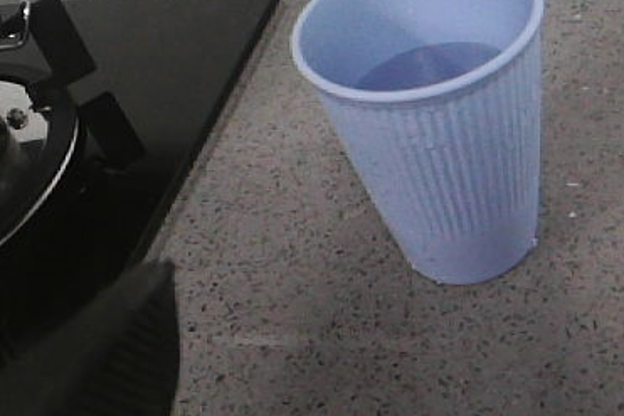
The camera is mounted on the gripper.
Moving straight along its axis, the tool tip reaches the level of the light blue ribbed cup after 200 millimetres.
